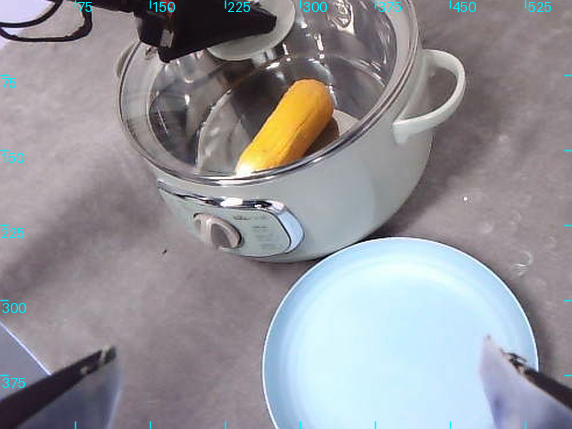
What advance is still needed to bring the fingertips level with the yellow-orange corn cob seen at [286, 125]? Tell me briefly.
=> About 33cm, forward only.
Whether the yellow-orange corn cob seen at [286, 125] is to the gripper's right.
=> Nope.
